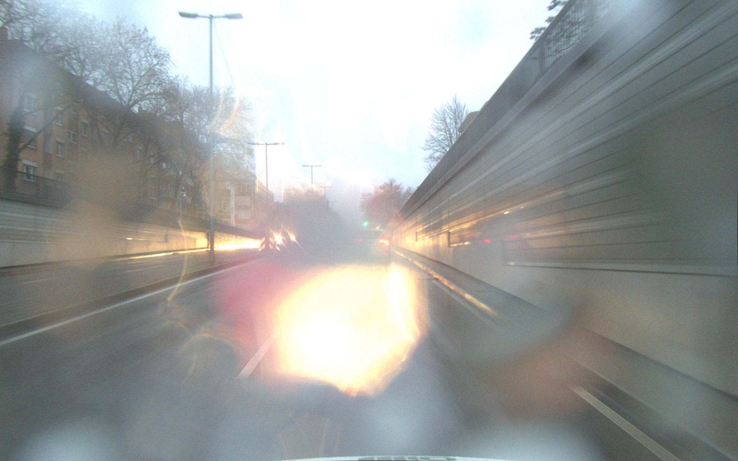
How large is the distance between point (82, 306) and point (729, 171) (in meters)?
9.63

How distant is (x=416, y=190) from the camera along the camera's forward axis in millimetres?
35483

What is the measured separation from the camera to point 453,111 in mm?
69519

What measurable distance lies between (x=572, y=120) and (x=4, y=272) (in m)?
22.4

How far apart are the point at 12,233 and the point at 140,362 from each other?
21577mm

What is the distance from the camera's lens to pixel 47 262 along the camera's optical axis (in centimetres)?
2726

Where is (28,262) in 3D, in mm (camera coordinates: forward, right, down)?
(25606, -14302, 1399)

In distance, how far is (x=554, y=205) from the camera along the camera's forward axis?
9.67m

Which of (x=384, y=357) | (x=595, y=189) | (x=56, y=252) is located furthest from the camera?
(x=56, y=252)

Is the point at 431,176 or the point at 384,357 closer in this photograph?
the point at 384,357

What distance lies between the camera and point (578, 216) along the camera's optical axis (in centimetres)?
864

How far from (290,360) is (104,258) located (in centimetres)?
2990

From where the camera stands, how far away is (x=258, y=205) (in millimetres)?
43262

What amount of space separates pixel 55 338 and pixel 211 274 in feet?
31.7

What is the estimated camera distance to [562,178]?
30.4 feet

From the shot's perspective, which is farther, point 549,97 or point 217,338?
point 549,97

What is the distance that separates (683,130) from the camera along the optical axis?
583 centimetres

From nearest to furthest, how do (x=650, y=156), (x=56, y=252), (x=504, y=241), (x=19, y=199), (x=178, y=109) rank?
1. (x=650, y=156)
2. (x=504, y=241)
3. (x=19, y=199)
4. (x=56, y=252)
5. (x=178, y=109)

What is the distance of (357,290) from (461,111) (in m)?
48.6

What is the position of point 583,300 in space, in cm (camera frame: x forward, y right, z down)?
(841, 282, 95)

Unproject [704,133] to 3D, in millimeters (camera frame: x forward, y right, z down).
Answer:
(5419, 2878, -781)

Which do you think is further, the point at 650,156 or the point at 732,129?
the point at 650,156

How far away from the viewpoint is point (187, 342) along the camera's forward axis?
794cm
